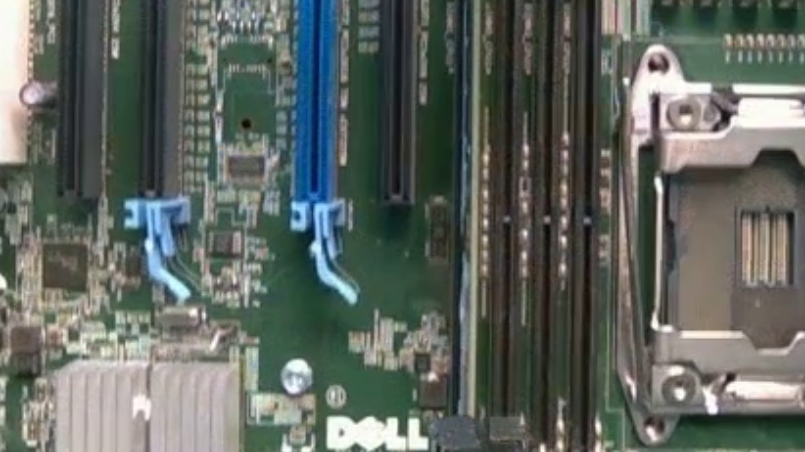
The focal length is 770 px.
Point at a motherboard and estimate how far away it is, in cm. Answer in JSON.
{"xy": [394, 71], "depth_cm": 19.7}
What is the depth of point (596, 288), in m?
0.200
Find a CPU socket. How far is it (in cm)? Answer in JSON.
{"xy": [755, 198], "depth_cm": 19.9}
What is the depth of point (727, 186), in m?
0.199
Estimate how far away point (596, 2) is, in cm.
20.0
